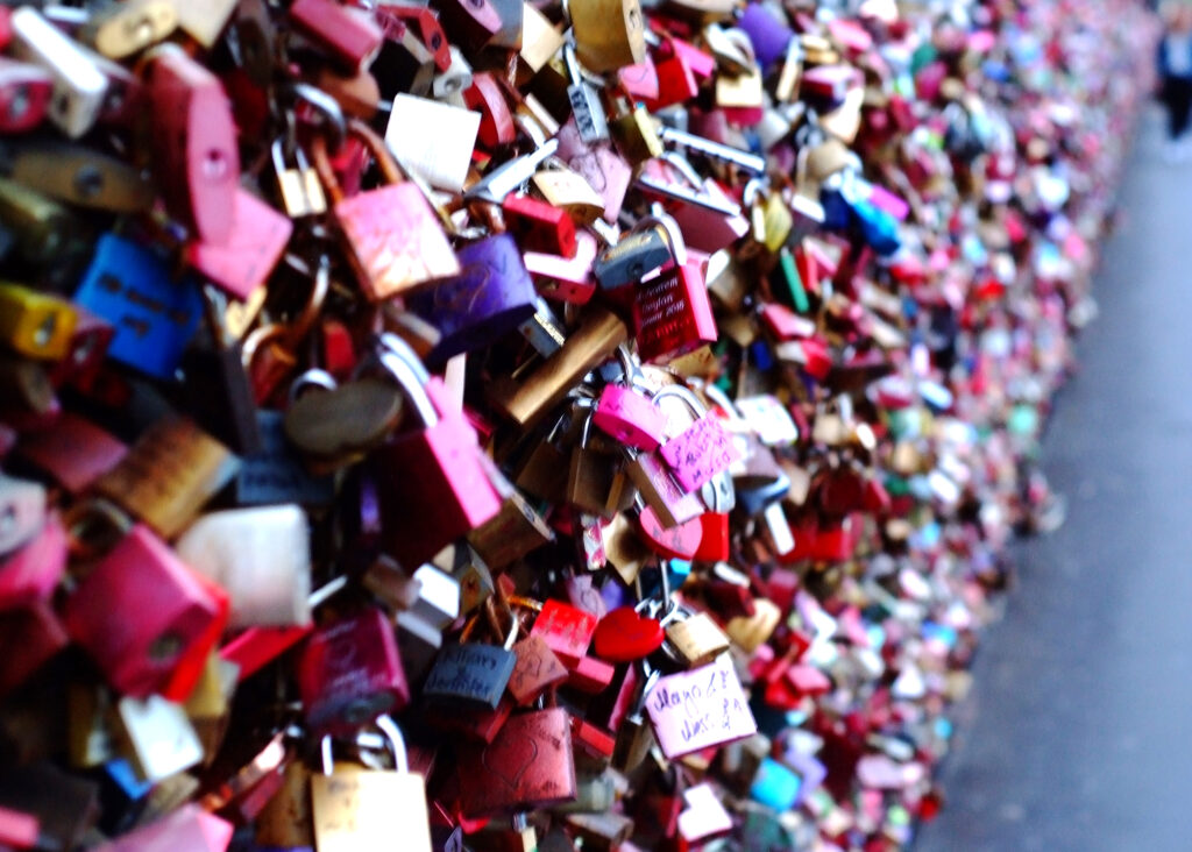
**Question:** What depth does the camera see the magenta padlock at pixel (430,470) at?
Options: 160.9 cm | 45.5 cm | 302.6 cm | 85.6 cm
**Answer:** 45.5 cm

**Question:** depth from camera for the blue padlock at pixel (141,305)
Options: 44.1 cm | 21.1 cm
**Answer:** 44.1 cm

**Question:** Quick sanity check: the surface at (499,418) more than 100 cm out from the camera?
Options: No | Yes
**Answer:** No

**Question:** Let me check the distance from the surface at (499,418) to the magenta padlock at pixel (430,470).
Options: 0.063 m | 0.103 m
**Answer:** 0.103 m

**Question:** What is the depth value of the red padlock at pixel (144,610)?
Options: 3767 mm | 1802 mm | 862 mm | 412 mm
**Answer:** 412 mm

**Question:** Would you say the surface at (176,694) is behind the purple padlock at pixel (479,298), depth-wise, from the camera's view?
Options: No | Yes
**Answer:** No

